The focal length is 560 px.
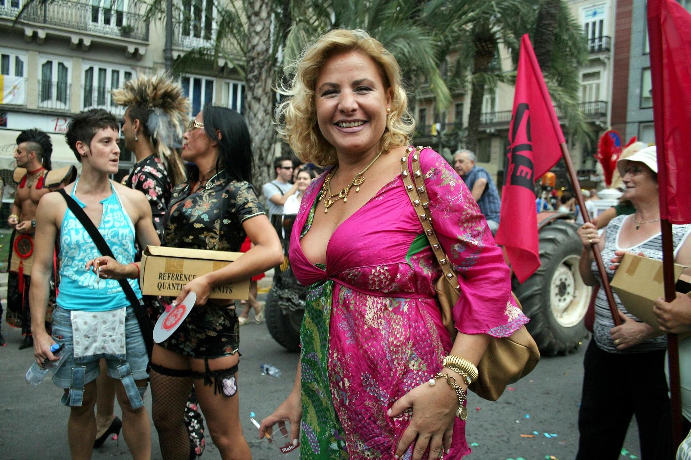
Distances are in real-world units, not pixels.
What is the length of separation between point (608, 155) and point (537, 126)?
8.73ft

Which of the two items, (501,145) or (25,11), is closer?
(25,11)

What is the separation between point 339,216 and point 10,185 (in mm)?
18981

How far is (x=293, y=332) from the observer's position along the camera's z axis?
212 inches

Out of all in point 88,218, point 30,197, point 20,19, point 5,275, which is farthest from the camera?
point 20,19

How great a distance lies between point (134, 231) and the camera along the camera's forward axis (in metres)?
3.02

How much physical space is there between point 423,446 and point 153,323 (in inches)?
84.1

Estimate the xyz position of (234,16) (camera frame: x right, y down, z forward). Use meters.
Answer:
(-2.57, -4.93, 12.98)

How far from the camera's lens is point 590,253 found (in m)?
3.12

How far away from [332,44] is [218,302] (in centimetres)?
136

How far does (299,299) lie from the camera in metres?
5.00

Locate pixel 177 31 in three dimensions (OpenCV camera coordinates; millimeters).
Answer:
(-7662, -9071, 25641)

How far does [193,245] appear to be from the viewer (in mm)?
2623

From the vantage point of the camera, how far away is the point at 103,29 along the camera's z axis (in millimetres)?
24672

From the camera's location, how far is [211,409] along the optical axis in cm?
257

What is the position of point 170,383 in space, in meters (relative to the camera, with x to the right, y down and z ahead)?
(-0.82, 0.72, 2.62)

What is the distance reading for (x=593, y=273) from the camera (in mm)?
3143

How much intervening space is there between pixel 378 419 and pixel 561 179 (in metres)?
31.5

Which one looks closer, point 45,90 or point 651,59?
point 651,59

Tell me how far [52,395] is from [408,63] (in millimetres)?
9883

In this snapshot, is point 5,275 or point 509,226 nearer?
point 509,226

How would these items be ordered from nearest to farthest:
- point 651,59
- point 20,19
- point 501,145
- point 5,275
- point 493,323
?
point 493,323 < point 651,59 < point 5,275 < point 20,19 < point 501,145

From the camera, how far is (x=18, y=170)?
233 inches
